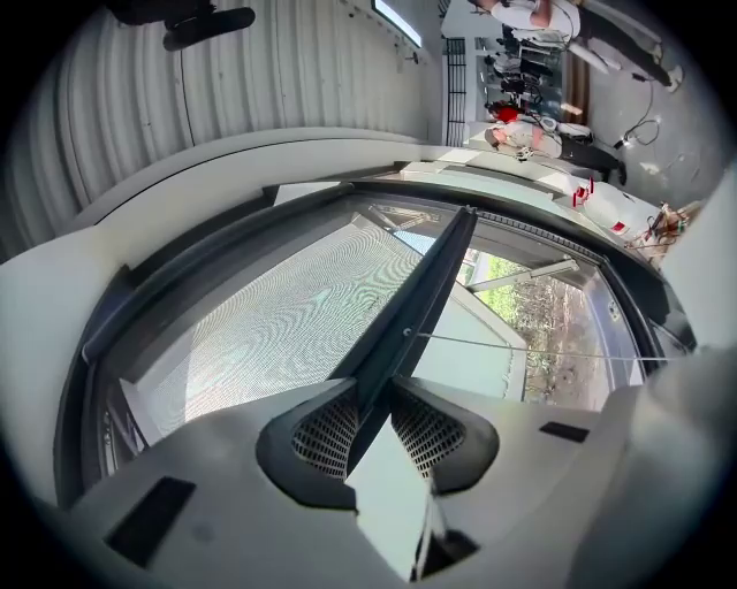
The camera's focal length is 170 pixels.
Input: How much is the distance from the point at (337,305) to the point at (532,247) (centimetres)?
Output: 51.3 centimetres
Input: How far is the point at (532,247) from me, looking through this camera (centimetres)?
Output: 34.0 centimetres
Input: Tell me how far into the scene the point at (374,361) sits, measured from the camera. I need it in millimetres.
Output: 122 millimetres
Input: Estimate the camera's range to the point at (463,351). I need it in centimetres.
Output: 44.3 centimetres
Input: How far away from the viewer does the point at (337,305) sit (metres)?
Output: 0.415 metres
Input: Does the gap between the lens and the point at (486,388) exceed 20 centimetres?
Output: yes
